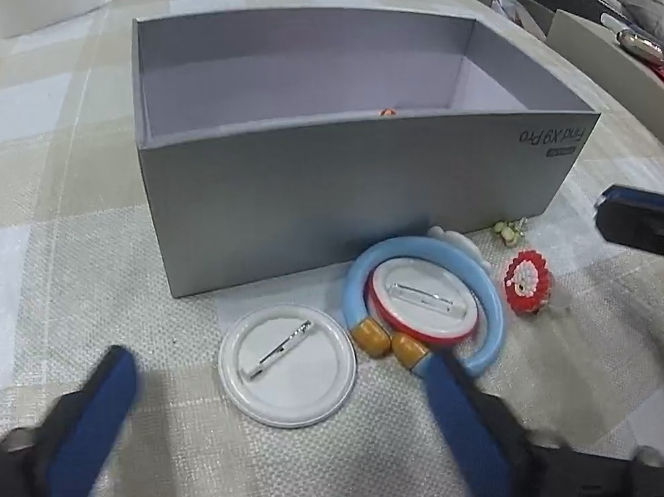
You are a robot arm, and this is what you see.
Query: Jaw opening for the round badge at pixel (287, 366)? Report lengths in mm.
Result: About 43 millimeters
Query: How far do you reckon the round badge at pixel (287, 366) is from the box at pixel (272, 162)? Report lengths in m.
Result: About 0.06 meters
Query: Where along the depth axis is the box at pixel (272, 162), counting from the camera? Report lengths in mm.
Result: About 107 millimeters
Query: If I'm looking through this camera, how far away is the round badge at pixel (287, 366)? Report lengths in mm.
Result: About 126 millimeters
